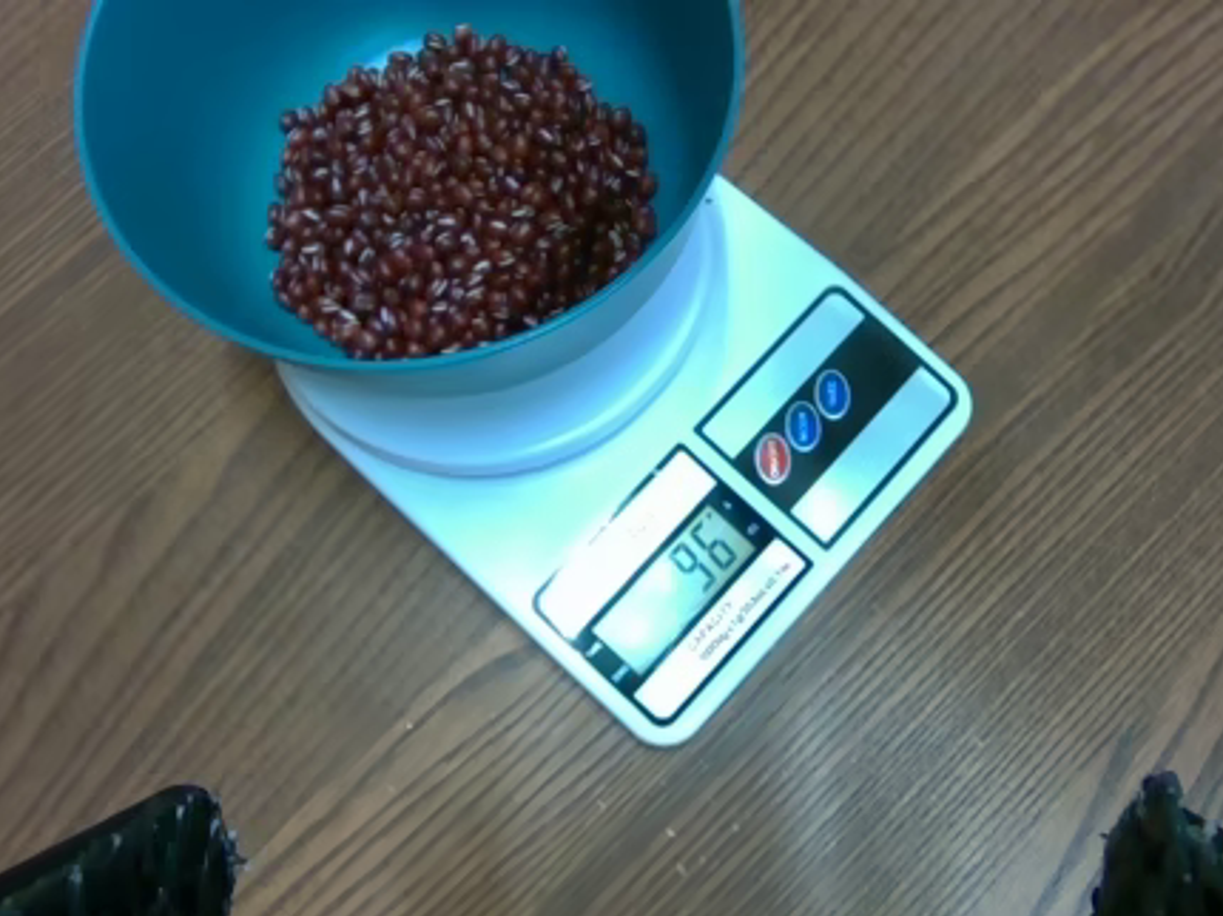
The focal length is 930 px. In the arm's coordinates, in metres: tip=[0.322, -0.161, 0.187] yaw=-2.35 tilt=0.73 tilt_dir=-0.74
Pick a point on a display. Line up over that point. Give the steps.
Display: pixel (686, 573)
Where the gripper would land: (698, 795)
Offset right in the image ≈ -0.004 m
Offset up in the image ≈ 0.065 m
Image right, in the arm's axes = (cos(yaw), sin(yaw)) = (cos(-2.35), sin(-2.35)) = (-0.703, -0.711)
Image up, in the arm's axes = (-sin(yaw), cos(yaw)) = (0.711, -0.703)
Move = offset right × image right + offset up × image up = -0.004 × (-0.703, -0.711) + 0.065 × (0.711, -0.703) = (0.049, -0.043) m
New position = tip + move = (0.322, -0.161) + (0.049, -0.043) = (0.371, -0.204) m
Distance to move = √(0.049² + (-0.043)²) = 0.065 m
Lined up before moving (within 0.02 m)? 0.065 ≥ 0.02, so no
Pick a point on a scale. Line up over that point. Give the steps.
Scale: pixel (655, 493)
Where the gripper would land: (698, 795)
Offset right in the image ≈ -0.014 m
Offset up in the image ≈ 0.088 m
Image right, in the arm's axes = (cos(yaw), sin(yaw)) = (cos(-2.35), sin(-2.35)) = (-0.703, -0.711)
Image up, in the arm's axes = (-sin(yaw), cos(yaw)) = (0.711, -0.703)
Move = offset right × image right + offset up × image up = -0.014 × (-0.703, -0.711) + 0.088 × (0.711, -0.703) = (0.072, -0.052) m
New position = tip + move = (0.322, -0.161) + (0.072, -0.052) = (0.394, -0.213) m
Distance to move = √(0.072² + (-0.052)²) = 0.089 m
Lined up before moving (within 0.02 m)? 0.089 ≥ 0.02, so no
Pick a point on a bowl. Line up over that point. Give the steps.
Bowl: pixel (200, 66)
Where the gripper would land: (698, 795)
Offset right in the image ≈ -0.143 m
Offset up in the image ≈ 0.199 m
Image right, in the arm's axes = (cos(yaw), sin(yaw)) = (cos(-2.35), sin(-2.35)) = (-0.703, -0.711)
Image up, in the arm's axes = (-sin(yaw), cos(yaw)) = (0.711, -0.703)
Move = offset right × image right + offset up × image up = -0.143 × (-0.703, -0.711) + 0.199 × (0.711, -0.703) = (0.242, -0.038) m
New position = tip + move = (0.322, -0.161) + (0.242, -0.038) = (0.564, -0.199) m
Distance to move = √(0.242² + (-0.038)²) = 0.245 m
Lined up before moving (within 0.02 m)? 0.245 ≥ 0.02, so no
